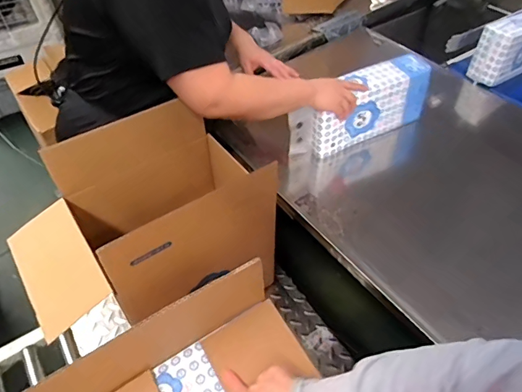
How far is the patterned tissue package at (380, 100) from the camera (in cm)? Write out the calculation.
Edge pixels: (312, 127), (430, 79)
True size ≈ 32.6 cm
Size in pixels = sqrt((430 - 312)^2 + (127 - 79)^2) = 127 px
Focal length ≈ 420 px
Distance from the camera = focal length * true size / size in pixels = 420 * 32.6 / 127 = 107.8 cm
